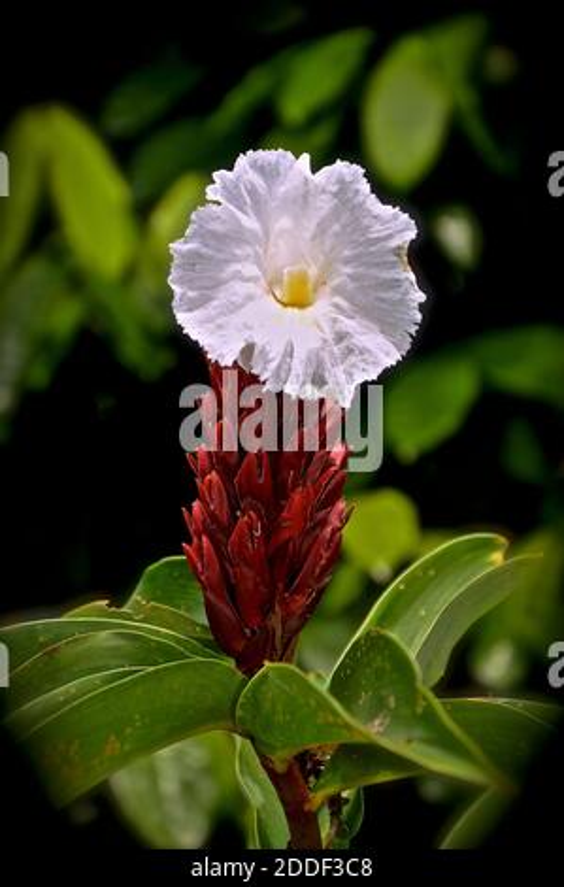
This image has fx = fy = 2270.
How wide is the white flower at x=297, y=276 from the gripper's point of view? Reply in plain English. Probably around 0.076 meters.
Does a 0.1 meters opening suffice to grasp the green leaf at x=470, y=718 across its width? yes
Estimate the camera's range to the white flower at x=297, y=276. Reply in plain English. The camera is 0.692 meters from the white flower at x=297, y=276.
